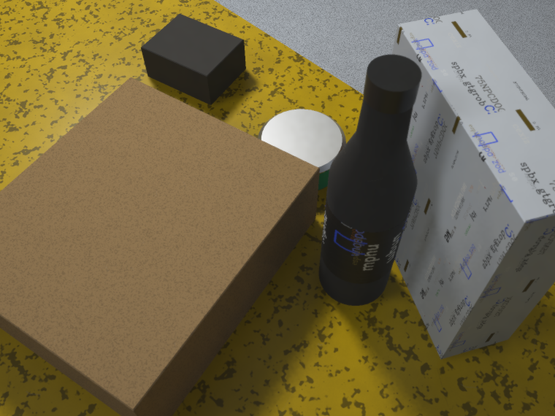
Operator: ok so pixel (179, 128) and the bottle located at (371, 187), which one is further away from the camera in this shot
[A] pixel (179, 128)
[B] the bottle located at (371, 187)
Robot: [A] pixel (179, 128)
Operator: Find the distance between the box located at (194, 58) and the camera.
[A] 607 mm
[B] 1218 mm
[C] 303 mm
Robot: [A] 607 mm
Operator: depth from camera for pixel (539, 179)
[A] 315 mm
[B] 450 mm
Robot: [A] 315 mm
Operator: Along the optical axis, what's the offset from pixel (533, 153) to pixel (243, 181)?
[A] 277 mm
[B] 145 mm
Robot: [B] 145 mm
